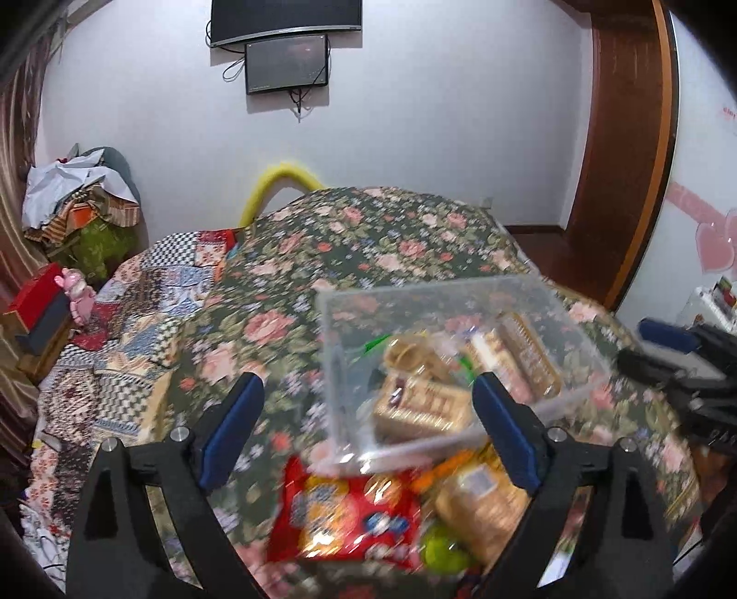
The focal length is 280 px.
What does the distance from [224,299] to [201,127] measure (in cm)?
124.7

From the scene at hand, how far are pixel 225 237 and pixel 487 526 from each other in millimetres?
977

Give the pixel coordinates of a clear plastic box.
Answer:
(350, 364)

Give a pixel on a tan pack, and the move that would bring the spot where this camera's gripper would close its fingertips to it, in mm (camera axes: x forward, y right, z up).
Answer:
(479, 507), offset (5, 72, -101)

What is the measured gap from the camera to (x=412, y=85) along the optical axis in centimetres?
116.9

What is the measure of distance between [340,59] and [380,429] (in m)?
1.52

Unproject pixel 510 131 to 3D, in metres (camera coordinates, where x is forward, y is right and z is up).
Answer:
(1.422, 0.901, 1.064)

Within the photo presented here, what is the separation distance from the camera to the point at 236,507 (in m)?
0.17

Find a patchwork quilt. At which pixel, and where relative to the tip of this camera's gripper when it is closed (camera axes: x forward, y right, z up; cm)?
[138, 323], offset (43.1, -60.9, -3.3)

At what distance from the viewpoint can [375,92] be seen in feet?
3.83

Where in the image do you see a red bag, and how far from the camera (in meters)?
(346, 521), 0.153 meters

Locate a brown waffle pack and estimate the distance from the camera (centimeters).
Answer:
(422, 408), 19.5 centimeters

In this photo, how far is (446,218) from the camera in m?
0.68

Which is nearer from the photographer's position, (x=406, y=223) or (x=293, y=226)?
(x=293, y=226)

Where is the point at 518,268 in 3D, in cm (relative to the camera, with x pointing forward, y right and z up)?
(57.4, 33.7, 6.5)

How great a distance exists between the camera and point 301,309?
1.224 feet

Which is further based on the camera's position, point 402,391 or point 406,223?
point 406,223

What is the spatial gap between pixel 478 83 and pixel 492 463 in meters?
1.78

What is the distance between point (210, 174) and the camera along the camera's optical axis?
1.22 metres

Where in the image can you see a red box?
(37, 300)

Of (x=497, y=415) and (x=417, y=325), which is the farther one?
(x=417, y=325)

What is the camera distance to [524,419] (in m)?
0.07

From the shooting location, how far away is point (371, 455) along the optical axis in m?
0.16
